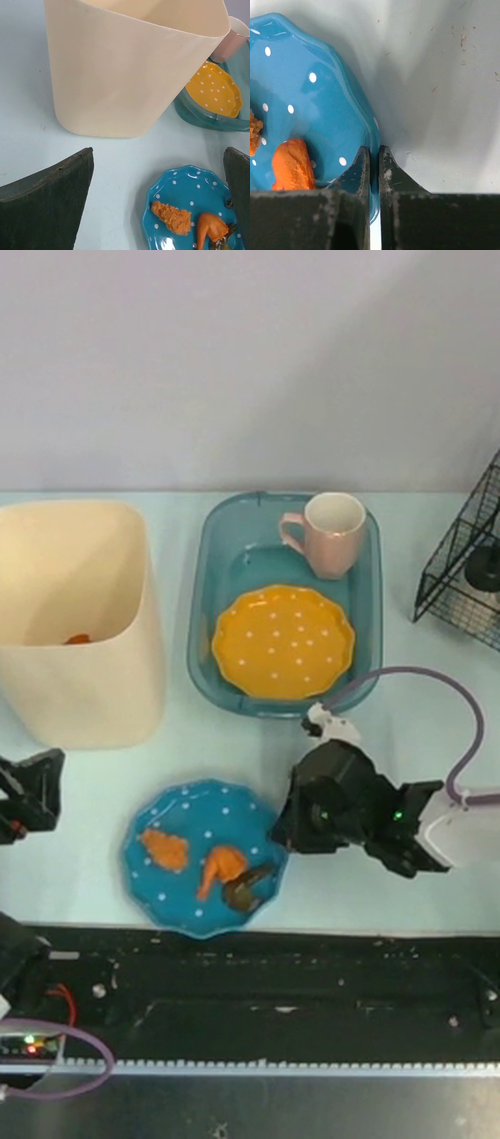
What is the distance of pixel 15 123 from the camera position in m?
0.406

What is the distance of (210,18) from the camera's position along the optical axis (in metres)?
0.287

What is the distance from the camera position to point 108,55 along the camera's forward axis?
0.241 m

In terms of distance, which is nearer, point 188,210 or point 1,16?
point 188,210

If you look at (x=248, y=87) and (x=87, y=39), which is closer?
(x=87, y=39)

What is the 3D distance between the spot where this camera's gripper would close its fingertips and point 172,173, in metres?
0.278

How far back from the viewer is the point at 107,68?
26.0 centimetres

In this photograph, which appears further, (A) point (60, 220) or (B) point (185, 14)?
(B) point (185, 14)

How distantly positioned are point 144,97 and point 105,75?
2.60 inches

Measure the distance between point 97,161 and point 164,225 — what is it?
15.7 centimetres

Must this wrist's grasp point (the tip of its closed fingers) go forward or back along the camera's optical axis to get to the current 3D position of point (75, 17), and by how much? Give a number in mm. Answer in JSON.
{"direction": "forward", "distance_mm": 59}

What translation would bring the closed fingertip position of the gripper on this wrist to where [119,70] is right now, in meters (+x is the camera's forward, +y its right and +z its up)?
(0.113, -0.027, 0.082)

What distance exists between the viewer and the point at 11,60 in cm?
46.9

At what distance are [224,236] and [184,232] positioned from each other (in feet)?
0.280

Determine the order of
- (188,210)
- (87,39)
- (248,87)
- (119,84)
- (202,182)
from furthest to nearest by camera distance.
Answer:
(248,87) > (202,182) > (188,210) > (119,84) > (87,39)

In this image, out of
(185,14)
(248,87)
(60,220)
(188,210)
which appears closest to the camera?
(60,220)

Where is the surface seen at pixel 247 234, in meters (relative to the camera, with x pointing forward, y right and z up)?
(0.101, 0.060, -0.054)

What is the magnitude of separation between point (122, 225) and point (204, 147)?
9.36 inches

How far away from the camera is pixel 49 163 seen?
1.261ft

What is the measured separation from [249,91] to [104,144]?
412 millimetres

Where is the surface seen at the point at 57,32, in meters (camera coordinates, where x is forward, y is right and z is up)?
(0.230, -0.064, 0.091)

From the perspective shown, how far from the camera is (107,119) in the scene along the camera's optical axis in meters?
0.367

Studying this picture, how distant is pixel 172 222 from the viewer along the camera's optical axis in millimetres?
344

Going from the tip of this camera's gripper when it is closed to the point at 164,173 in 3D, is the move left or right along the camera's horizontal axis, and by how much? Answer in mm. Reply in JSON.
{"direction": "right", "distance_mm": 51}

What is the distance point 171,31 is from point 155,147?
0.273 m

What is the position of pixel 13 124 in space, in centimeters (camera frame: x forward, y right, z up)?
(40.4, -18.2, 0.0)

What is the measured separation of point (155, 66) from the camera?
0.254 meters
